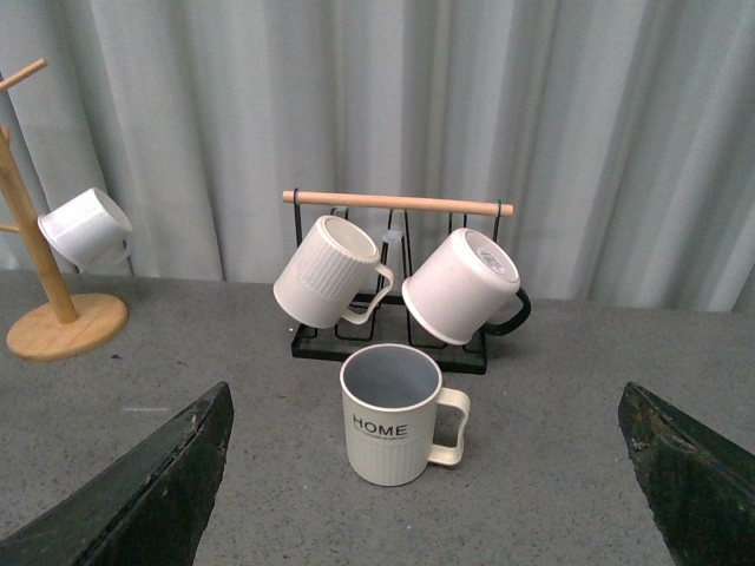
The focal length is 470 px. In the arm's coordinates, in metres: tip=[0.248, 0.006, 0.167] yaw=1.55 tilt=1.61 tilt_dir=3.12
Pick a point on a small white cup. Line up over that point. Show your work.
Small white cup: pixel (467, 280)
Where the gripper would land: below the image
Error right in the image ≈ 0.071 m
Error up in the image ≈ 0.319 m
Image right, in the arm's axes = (cos(yaw), sin(yaw)) = (cos(1.55), sin(1.55)) = (0.021, 1.000)
Image up, in the arm's axes = (-sin(yaw), cos(yaw)) = (-1.000, 0.021)
Move = error right × image right + error up × image up = 0.071 × (0.021, 1.000) + 0.319 × (-1.000, 0.021) = (-0.318, 0.078) m
Target = tip + move = (0.248, 0.006) + (-0.318, 0.078) = (-0.070, 0.084) m
Distance to move = √((-0.318)² + 0.078²) = 0.327 m
Lined up already (within 0.02 m)? 0.327 ≥ 0.02, so no
